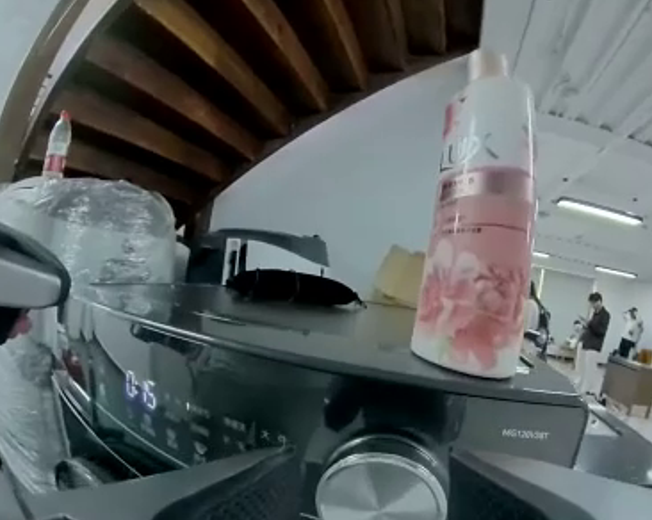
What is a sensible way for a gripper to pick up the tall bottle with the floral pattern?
Grip its body gently from the sides and keep it upright
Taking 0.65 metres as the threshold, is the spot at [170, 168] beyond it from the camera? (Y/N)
Y.
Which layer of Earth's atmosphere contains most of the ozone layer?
The stratosphere
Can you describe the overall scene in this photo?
A dark appliance with a lit display and a round silver knob fills the foreground, with a pink and white bottle standing on top. Wooden stairs rise overhead on the left, next to something wrapped in clear plastic. In the background on the right, people are standing in a bright white room with ceiling lights.
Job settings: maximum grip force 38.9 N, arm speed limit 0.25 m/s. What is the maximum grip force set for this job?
The maximum grip force is 38.9 N.
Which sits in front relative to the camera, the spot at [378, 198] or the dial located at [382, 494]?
dial located at [382, 494]
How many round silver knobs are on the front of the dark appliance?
Just one
